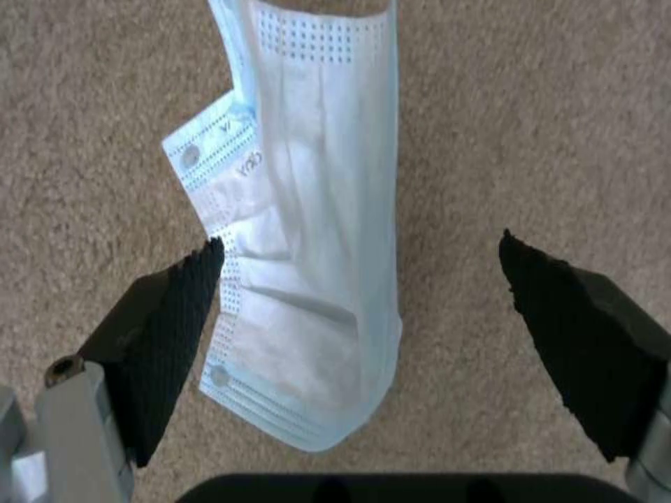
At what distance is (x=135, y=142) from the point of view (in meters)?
0.148

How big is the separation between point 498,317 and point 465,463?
0.049m

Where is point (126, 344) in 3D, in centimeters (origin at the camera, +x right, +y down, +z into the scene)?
(-4.6, 1.5, 7.4)

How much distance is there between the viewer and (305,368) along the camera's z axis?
138mm

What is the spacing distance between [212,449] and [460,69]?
0.532ft

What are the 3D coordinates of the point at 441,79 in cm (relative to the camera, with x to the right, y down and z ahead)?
(4.3, -5.3, 13.9)

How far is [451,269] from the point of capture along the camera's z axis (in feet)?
0.466

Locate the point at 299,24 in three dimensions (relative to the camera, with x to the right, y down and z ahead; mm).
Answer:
(-14, -65, 128)

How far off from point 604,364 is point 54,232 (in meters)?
0.205

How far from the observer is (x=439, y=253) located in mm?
142

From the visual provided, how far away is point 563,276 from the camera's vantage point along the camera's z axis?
9.5 cm

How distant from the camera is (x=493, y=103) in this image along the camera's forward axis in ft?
0.454

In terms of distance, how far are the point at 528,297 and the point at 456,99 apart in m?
0.067

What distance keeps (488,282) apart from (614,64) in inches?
3.18

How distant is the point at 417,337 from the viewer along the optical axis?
0.472 ft

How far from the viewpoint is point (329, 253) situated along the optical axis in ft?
0.429

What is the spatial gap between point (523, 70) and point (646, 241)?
0.071m

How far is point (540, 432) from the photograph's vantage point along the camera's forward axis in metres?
0.142
